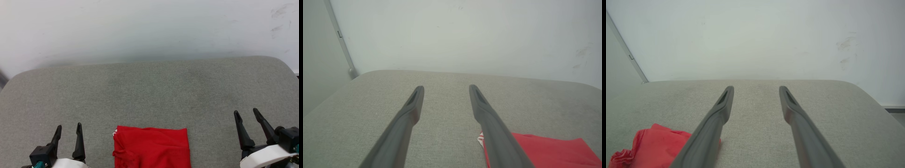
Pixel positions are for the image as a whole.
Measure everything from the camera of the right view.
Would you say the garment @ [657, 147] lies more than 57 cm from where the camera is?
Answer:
nope
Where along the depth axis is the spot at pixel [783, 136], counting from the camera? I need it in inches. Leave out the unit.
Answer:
10.3
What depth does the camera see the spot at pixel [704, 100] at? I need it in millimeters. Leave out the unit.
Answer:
395
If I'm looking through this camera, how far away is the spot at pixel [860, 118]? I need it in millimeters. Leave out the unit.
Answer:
295
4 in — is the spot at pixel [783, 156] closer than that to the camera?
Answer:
nope
